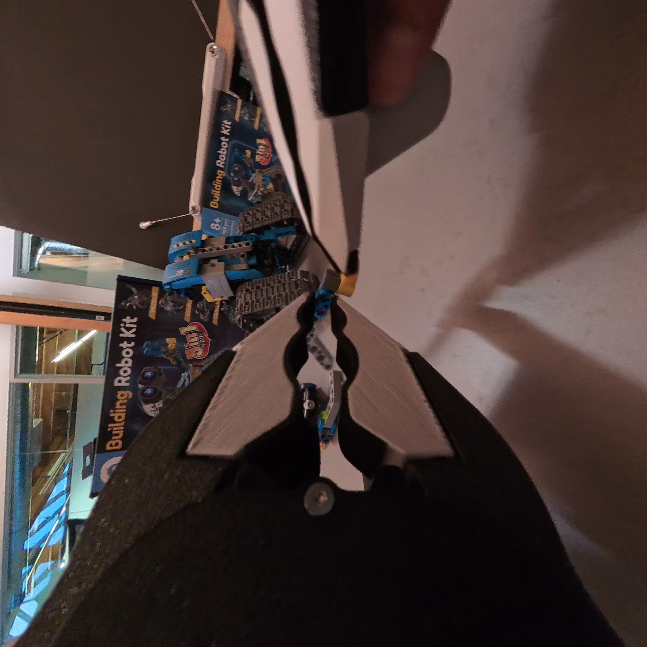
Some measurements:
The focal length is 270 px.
* **the surface at <581, 15> or the surface at <171, 406> in front:** the surface at <171, 406>
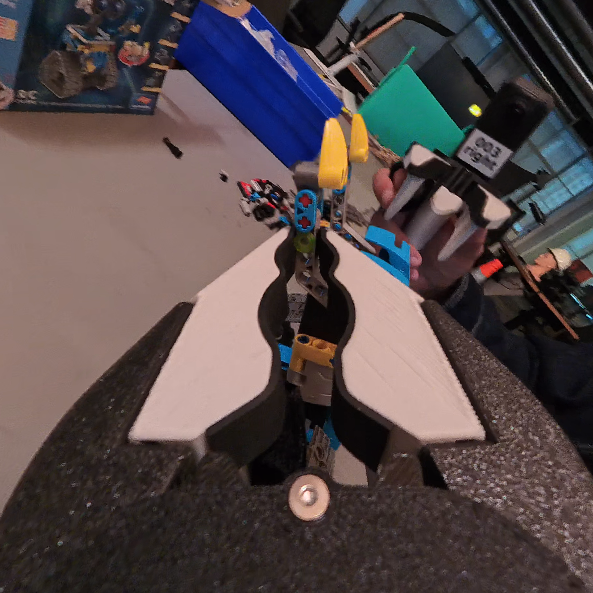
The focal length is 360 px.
* **the surface at <567, 60> or the surface at <65, 21> in front:** the surface at <65, 21>
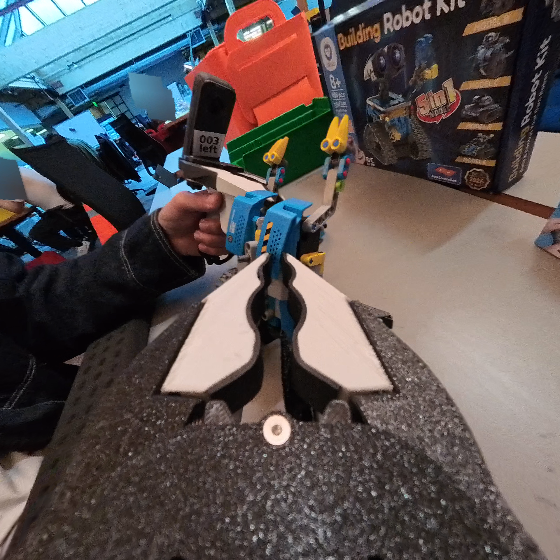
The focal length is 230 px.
* **the surface at <305, 245> or the surface at <71, 249> in front:** the surface at <305, 245>
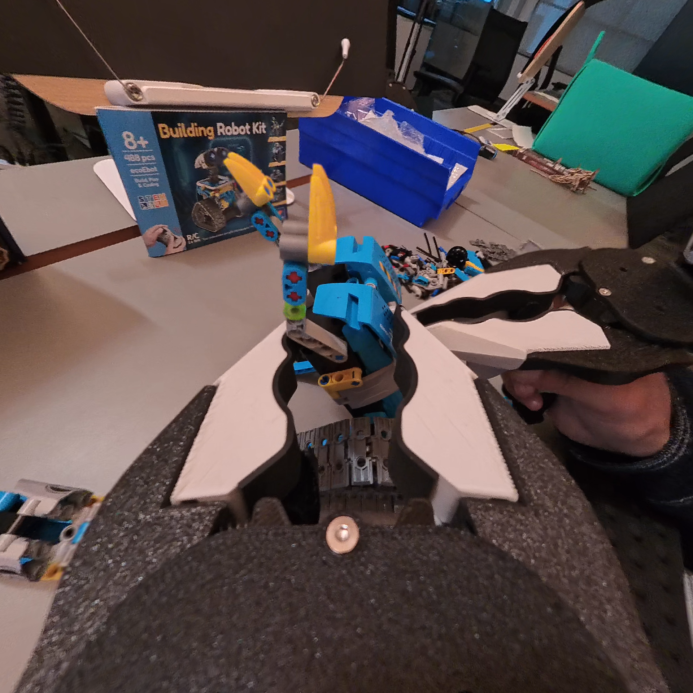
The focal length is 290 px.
* **the surface at <201, 272> or the surface at <498, 246> in front:** the surface at <201, 272>
